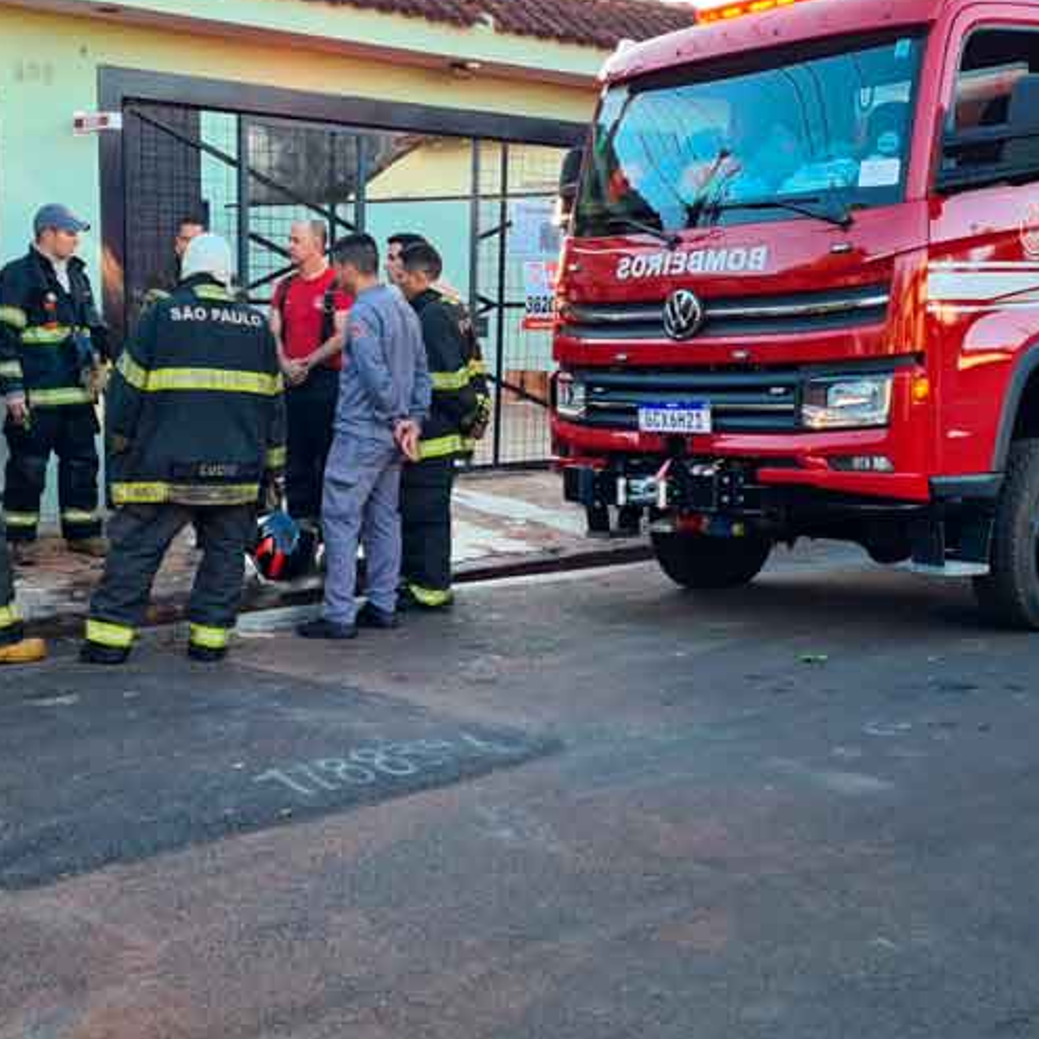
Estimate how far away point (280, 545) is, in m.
8.930
